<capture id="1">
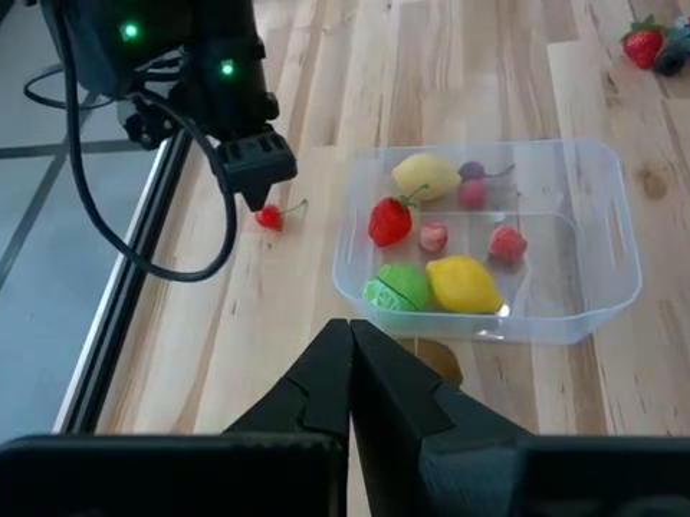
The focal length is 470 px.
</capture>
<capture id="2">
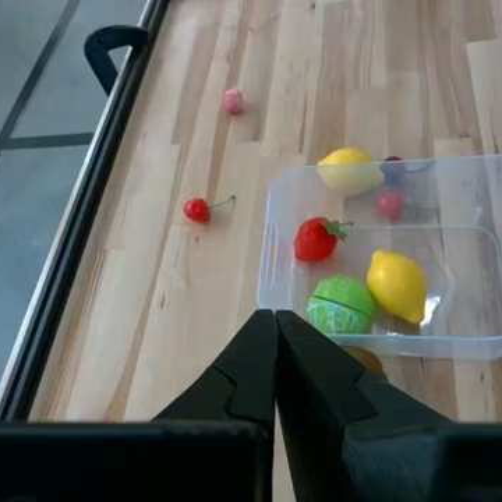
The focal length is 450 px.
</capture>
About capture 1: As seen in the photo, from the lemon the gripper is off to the left.
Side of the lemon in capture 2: right.
